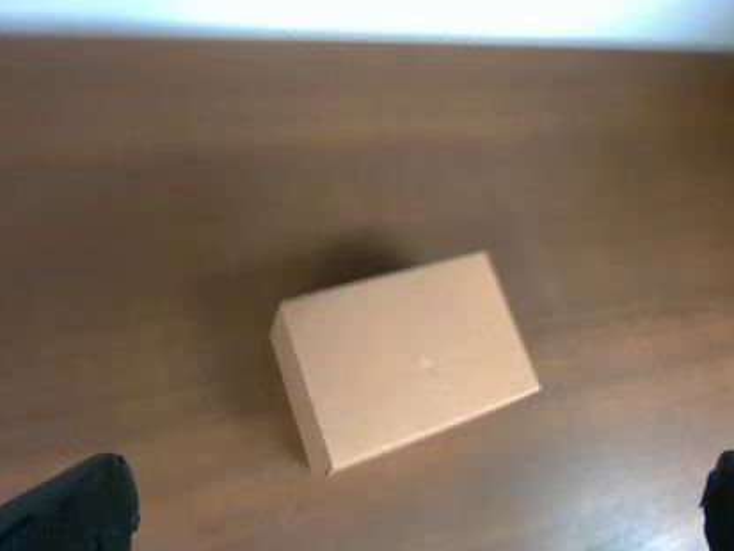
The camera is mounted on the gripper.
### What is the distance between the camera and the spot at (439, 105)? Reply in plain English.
The spot at (439, 105) is at a depth of 719 mm.

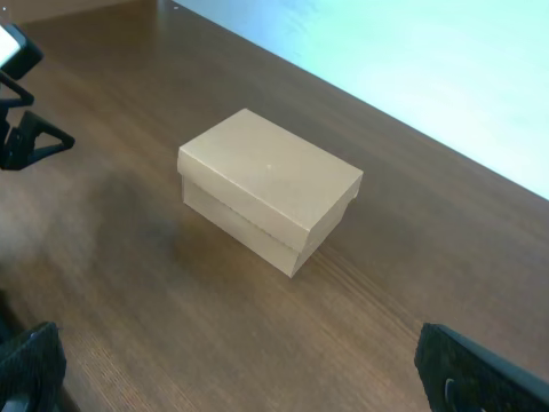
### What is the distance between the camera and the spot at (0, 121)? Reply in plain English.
The spot at (0, 121) is at a depth of 356 mm.

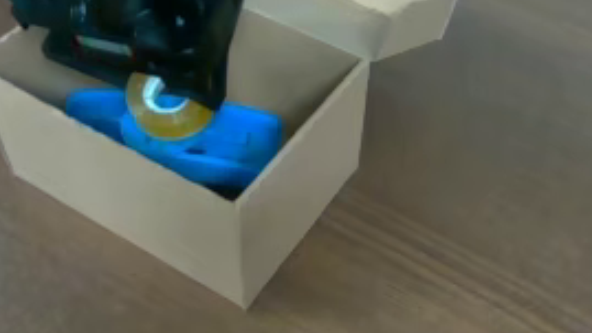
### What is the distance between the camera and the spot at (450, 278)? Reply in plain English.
The spot at (450, 278) is at a depth of 444 mm.

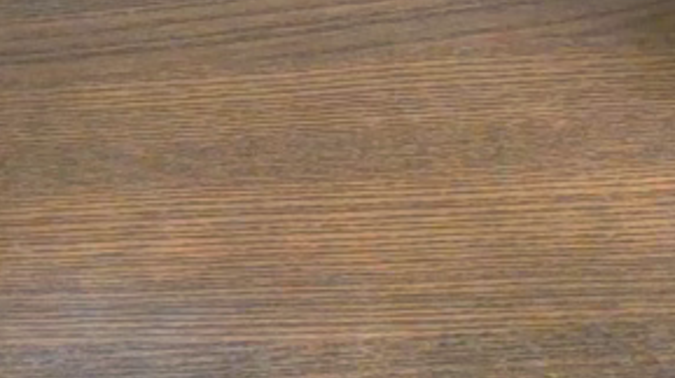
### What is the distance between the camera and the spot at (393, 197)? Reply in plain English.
The spot at (393, 197) is at a depth of 224 mm.

